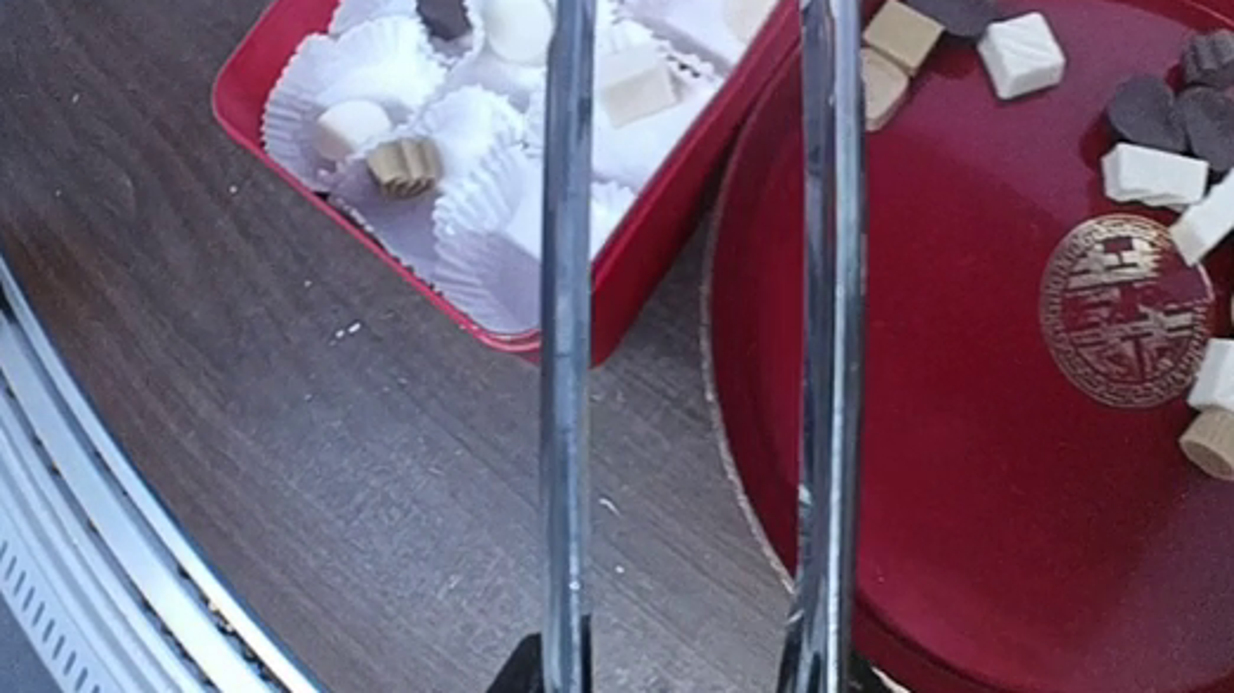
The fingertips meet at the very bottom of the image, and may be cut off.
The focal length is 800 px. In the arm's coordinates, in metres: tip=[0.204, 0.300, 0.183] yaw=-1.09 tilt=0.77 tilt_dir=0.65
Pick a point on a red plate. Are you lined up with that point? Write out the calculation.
Red plate: pixel (1069, 592)
Where the gripper would land if it went straight down: (771, 571)
Error right in the picture ≈ 0.102 m
Error up in the picture ≈ -0.016 m
Picture right, in the arm's axes = (cos(yaw), sin(yaw)) = (cos(-1.09), sin(-1.09)) = (0.462, -0.887)
Picture up, in the arm's axes = (-sin(yaw), cos(yaw)) = (0.887, 0.462)
Move = error right × picture right + error up × picture up = 0.102 × (0.462, -0.887) + (-0.016) × (0.887, 0.462) = (0.033, -0.098) m
New position = tip + move = (0.204, 0.300) + (0.033, -0.098) = (0.237, 0.202) m
Length of the move = √(0.033² + (-0.098)²) = 0.103 m
Lined up (within 0.02 m)? 0.103 ≥ 0.02, so no
